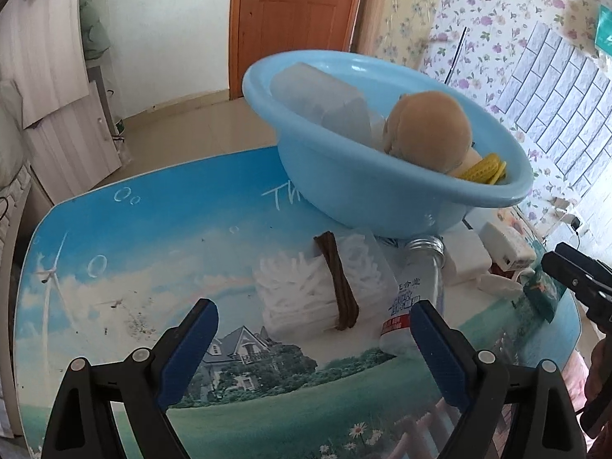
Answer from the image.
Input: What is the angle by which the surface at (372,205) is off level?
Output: 72 deg.
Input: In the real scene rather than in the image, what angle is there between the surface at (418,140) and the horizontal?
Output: 65 deg.
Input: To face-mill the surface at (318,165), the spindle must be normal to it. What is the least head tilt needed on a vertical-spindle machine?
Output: 73 deg.
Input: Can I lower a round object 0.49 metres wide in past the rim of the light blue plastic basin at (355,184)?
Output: No.
